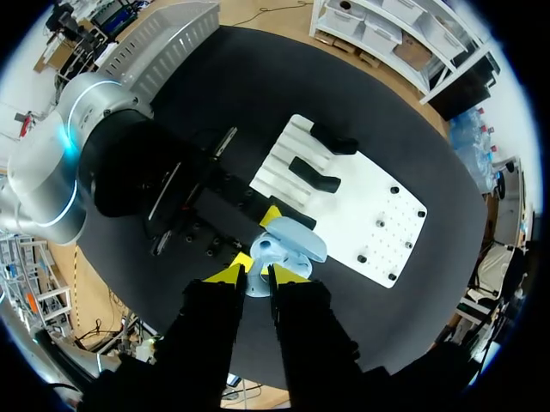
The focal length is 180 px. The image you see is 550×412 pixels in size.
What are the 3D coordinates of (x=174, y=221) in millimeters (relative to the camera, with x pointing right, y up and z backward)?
(-73, -17, -134)

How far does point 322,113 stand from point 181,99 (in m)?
0.247

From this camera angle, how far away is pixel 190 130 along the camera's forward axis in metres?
0.265

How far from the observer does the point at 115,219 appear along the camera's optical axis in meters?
0.265

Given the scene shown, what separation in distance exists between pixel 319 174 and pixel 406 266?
0.236 m

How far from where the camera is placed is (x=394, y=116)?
0.818ft

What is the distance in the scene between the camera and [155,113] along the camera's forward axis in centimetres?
27.1

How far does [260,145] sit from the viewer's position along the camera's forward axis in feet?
0.848

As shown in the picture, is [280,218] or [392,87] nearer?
[280,218]

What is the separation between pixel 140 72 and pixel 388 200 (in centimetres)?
46.6

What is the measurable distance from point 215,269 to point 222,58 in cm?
38.3

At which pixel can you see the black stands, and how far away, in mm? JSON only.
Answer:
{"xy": [314, 176], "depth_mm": 227}

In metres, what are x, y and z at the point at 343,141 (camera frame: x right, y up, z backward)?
(0.105, 0.079, -0.217)

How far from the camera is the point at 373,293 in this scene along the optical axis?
237mm

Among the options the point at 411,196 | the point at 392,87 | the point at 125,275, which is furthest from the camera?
the point at 392,87

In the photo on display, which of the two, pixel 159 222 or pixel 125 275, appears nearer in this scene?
pixel 159 222

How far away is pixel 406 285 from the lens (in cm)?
23.2

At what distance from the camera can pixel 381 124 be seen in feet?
0.820
